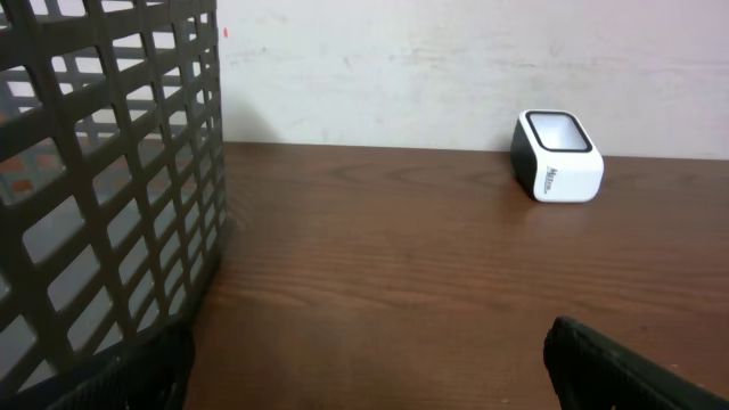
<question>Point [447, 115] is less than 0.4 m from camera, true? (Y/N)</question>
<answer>N</answer>
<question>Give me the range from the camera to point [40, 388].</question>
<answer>0.060 m</answer>
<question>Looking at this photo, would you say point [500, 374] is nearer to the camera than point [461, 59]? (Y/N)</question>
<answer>Y</answer>
